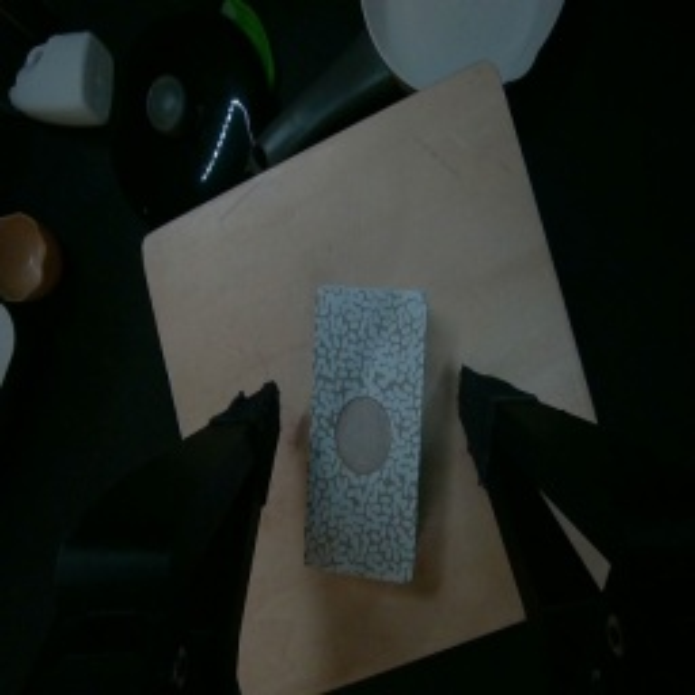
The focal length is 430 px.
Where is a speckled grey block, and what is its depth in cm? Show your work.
Pixel: (367, 468)
Opposite edges: (313, 431), (419, 436)
Span in the image = √((419 - 313)² + (436 - 431)²) = 106 px
True span ≈ 3.2 cm
Depth = focal length · true span / span in the image = 430 · 3.2 / 106 = 13.0 cm
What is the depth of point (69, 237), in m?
0.313
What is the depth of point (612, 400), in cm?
25.3
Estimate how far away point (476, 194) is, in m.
0.157
